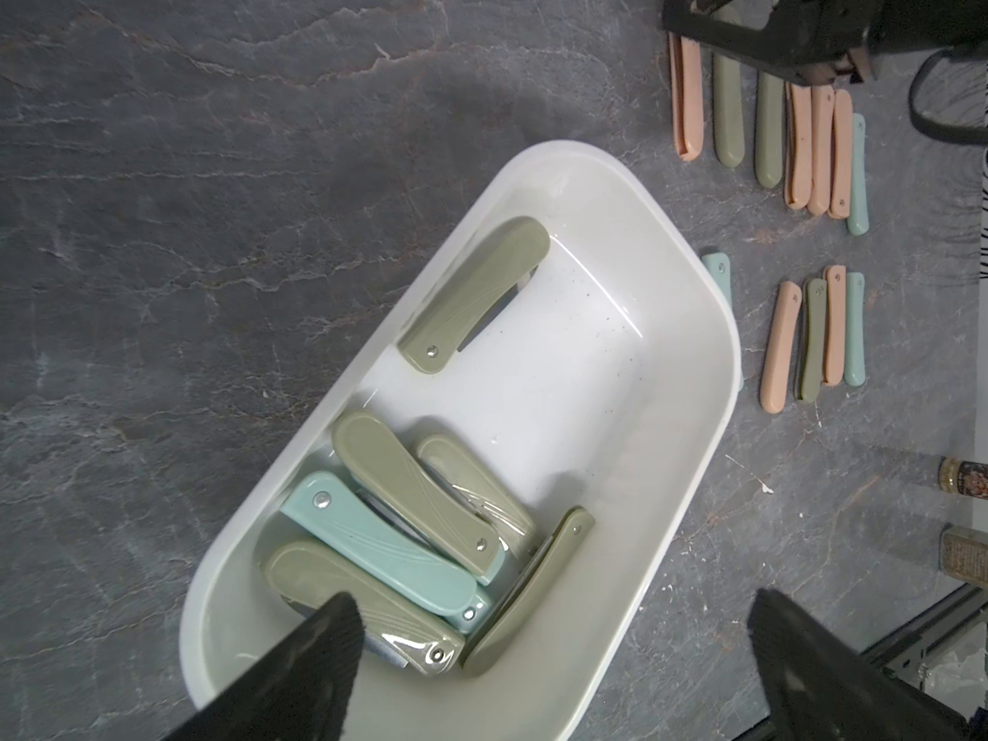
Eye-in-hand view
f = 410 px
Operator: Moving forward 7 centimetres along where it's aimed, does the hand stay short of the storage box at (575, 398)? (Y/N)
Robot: Y
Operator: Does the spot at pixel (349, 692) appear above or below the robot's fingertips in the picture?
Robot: below
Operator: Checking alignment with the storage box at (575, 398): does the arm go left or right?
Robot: right
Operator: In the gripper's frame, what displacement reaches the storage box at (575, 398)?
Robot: right by 1.4 centimetres, down by 3.8 centimetres and forward by 15.6 centimetres
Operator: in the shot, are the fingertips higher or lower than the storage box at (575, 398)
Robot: lower
